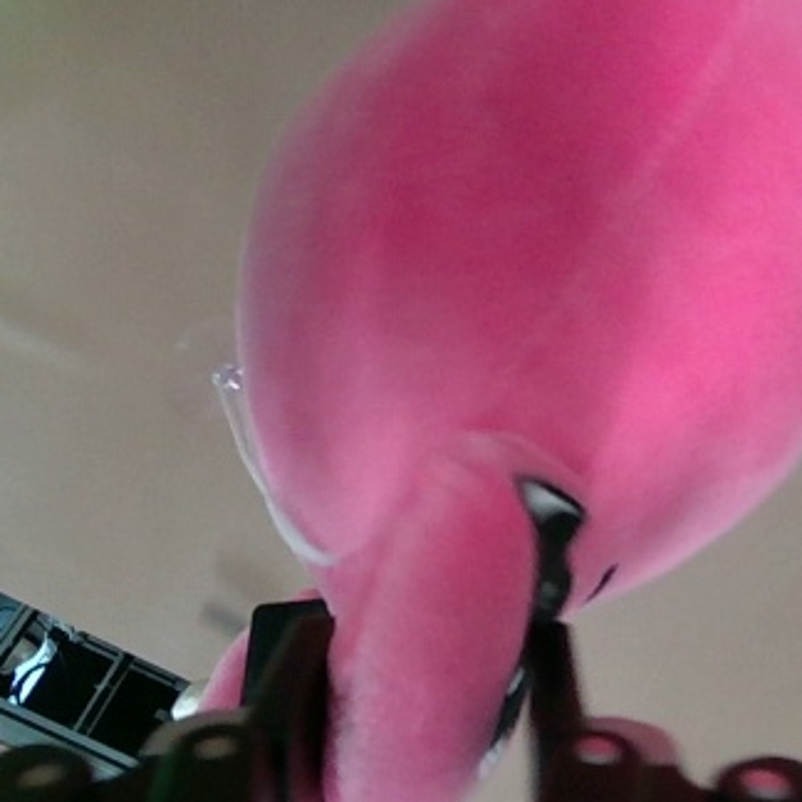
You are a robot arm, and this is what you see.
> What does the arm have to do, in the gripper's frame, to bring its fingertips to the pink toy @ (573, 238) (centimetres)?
2 to the right; 8 up; 0 forward
